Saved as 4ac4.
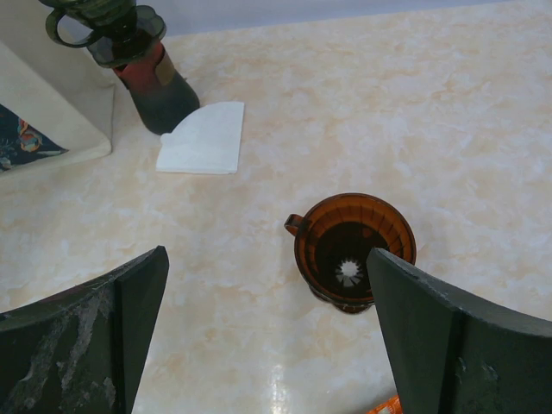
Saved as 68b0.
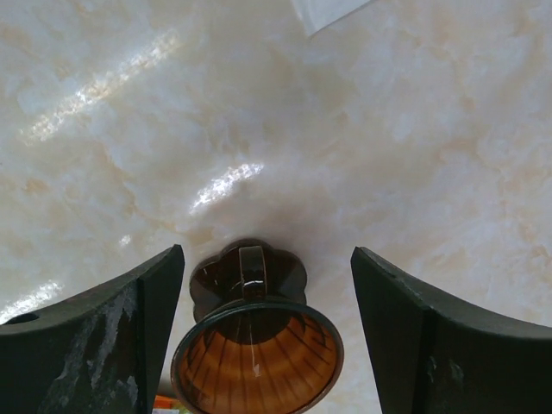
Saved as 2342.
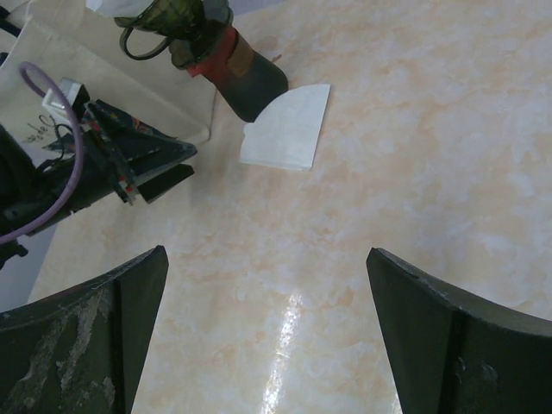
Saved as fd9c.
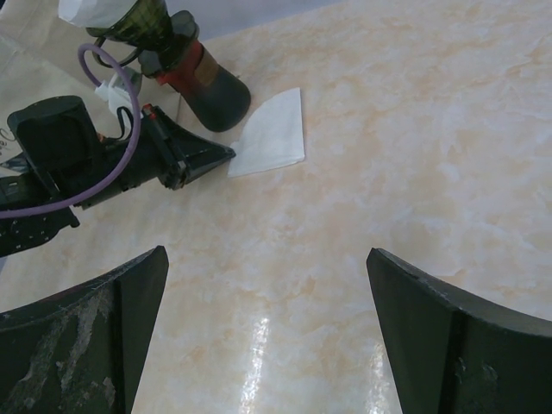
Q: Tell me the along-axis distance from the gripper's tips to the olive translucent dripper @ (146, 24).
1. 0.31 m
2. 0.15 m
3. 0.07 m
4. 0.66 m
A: 1. 0.31 m
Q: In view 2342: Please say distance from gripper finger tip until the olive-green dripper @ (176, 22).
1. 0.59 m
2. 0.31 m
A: 2. 0.31 m
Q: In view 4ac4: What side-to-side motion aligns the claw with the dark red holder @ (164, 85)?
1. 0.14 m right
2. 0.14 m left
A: 2. 0.14 m left
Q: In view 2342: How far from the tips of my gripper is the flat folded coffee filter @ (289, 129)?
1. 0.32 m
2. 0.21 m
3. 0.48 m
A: 1. 0.32 m
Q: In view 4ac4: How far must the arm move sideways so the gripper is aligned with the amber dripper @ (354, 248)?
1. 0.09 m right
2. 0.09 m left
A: 1. 0.09 m right
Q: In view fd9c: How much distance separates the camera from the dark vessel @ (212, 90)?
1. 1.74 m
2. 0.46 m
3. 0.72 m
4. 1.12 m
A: 2. 0.46 m
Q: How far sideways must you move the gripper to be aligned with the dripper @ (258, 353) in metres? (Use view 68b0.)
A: 0.01 m left
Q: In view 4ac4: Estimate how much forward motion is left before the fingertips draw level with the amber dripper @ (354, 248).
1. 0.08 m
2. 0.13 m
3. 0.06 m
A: 2. 0.13 m
